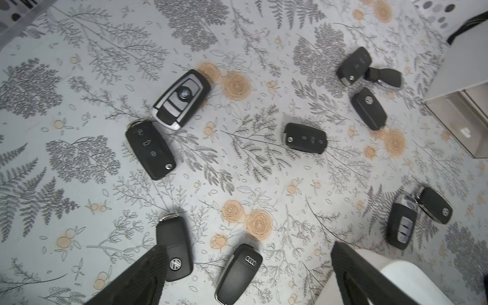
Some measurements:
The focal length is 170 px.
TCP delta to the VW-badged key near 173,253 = Left: 0.083 m, down: 0.094 m, forward: 0.063 m
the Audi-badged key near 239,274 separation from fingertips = 0.138 m
